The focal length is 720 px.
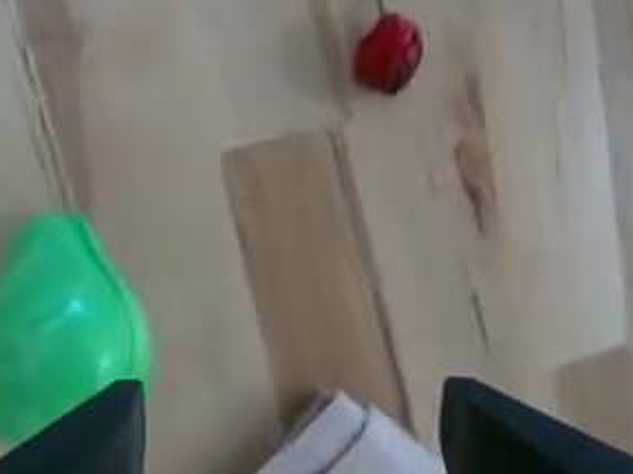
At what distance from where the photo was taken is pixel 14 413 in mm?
169

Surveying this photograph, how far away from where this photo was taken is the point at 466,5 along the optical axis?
9.28 inches

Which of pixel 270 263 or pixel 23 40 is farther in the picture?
pixel 270 263

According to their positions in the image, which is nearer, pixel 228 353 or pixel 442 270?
pixel 228 353

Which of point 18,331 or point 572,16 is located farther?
point 572,16

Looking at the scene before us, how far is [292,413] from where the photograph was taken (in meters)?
0.232

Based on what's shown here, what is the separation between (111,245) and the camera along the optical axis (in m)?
0.207

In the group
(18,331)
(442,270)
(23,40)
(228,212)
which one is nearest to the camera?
(18,331)

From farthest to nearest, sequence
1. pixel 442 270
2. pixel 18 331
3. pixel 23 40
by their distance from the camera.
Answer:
pixel 442 270 > pixel 23 40 > pixel 18 331

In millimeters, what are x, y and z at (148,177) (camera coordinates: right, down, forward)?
(-50, -18, 209)

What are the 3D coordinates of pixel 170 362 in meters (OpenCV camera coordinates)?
(-0.046, 0.039, 0.217)

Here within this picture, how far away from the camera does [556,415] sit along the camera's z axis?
26.6 centimetres

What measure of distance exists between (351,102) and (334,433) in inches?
4.15

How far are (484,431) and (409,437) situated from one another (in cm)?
15.5

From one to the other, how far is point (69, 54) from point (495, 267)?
153mm

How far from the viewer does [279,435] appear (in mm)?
232

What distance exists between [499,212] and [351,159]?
0.056 meters

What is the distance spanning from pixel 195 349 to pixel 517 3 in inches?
5.90

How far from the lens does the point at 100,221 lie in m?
0.205

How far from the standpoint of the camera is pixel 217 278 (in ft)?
0.718

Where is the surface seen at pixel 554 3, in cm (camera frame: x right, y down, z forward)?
(7.5, -7.5, 24.6)

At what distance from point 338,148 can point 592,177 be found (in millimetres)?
93

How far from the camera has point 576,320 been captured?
0.263m
